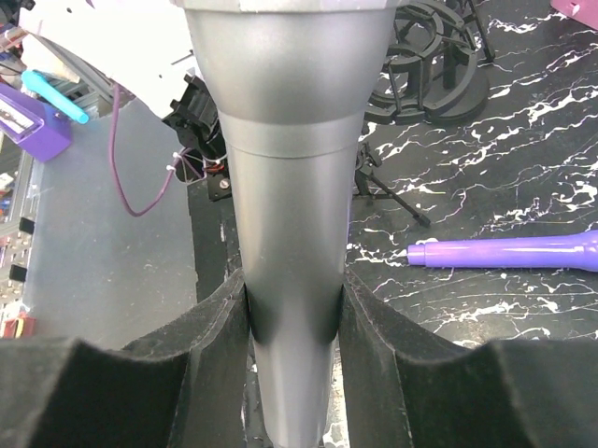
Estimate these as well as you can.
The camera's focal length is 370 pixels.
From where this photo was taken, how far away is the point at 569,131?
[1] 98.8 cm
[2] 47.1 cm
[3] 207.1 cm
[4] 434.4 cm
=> 2
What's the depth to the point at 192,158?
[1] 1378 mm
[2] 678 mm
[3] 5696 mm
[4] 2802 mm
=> 2
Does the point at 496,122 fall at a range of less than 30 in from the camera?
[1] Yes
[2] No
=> 1
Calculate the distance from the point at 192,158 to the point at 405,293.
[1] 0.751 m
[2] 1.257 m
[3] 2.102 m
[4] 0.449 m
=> 4
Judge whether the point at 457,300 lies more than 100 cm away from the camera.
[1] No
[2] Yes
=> 1
